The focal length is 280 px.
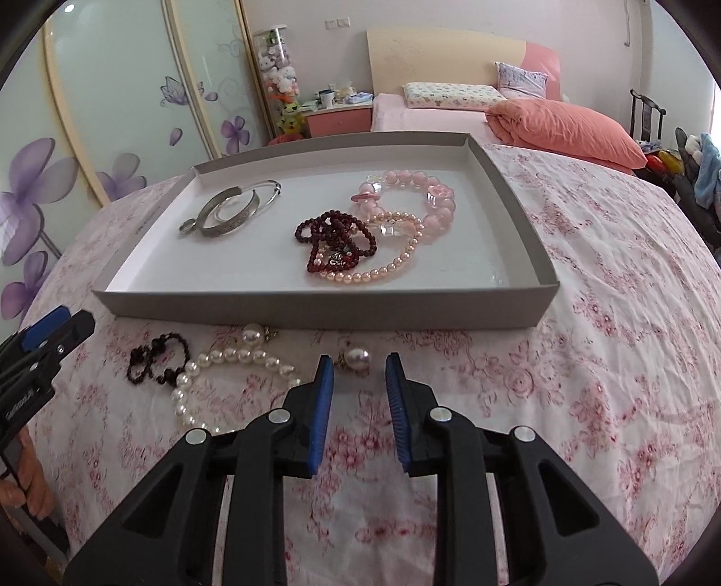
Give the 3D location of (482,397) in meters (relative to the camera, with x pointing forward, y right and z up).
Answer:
(0.113, 0.057, -0.048)

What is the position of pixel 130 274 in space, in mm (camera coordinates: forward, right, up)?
(199, -221, 18)

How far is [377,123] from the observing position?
1284mm

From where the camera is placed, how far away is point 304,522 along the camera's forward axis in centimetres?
8.6

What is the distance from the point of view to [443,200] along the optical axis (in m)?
0.19

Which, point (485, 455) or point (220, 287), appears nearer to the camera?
point (485, 455)

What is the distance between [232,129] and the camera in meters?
1.46

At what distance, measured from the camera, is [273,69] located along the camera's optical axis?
1430mm

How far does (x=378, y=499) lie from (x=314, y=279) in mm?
129

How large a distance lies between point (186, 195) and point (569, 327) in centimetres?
38.8

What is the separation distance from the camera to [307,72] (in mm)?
1607

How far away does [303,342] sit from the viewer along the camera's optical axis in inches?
5.68

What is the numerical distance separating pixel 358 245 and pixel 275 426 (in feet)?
0.45

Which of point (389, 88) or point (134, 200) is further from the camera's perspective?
point (389, 88)

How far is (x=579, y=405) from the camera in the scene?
0.322 ft

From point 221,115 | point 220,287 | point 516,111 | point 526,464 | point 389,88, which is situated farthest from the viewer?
point 389,88

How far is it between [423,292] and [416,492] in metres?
0.09

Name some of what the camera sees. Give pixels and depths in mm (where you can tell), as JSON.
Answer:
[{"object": "silver bangle", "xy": [234, 212]}, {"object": "white pearl bracelet", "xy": [225, 364]}, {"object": "dark red bead bracelet", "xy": [334, 238]}, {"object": "grey tray", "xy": [315, 311], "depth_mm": 131}, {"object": "black bead bracelet", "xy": [156, 358]}]
